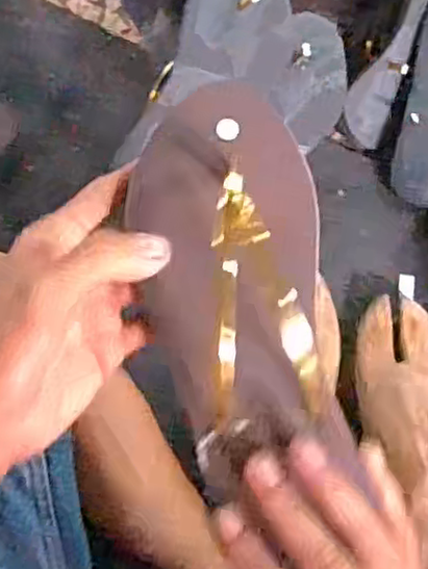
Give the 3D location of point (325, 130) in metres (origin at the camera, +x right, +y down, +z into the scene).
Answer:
(0.105, -0.146, 0.638)

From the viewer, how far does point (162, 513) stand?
509 millimetres

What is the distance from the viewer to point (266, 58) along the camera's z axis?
0.617 meters

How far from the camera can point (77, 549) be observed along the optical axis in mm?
488

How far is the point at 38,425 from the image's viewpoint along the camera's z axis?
0.340 meters

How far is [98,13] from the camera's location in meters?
0.768

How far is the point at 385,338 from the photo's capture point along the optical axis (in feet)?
1.945

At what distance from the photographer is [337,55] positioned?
0.643 metres

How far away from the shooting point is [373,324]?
1.976 feet

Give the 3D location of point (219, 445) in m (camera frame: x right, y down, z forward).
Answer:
(0.003, 0.076, 0.351)

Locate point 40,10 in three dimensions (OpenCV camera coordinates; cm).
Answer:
(-20.2, -31.9, 77.7)

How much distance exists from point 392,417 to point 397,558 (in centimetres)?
22.7

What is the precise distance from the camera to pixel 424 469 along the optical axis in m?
0.522
